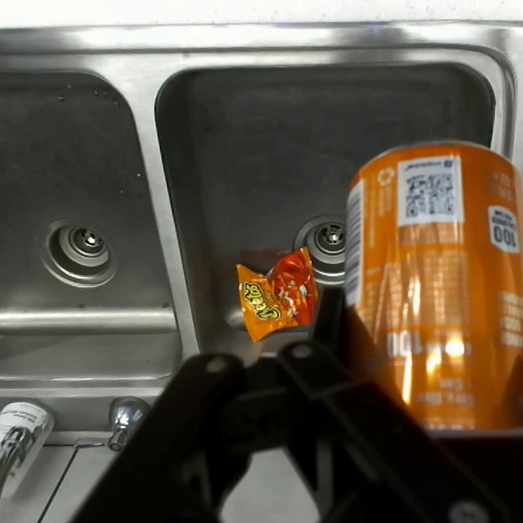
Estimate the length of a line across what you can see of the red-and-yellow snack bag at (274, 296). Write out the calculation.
Physical size ≈ 11.3 cm
Edge pixels: (241, 305), (316, 285)
Size in pixels = √((316 - 241)² + (305 - 285)²) = 78 px
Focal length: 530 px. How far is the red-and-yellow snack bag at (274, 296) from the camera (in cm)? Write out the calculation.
Distance from the camera = focal length × physical size / size in pixels = 530 × 11.3 / 78 = 76.8 cm
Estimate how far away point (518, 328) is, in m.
0.134
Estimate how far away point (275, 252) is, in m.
0.790
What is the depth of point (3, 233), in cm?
77.2
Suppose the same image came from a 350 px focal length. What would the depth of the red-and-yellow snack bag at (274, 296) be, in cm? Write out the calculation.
Distance from the camera = focal length × physical size / size in pixels = 350 × 11.3 / 78 = 50.7 cm
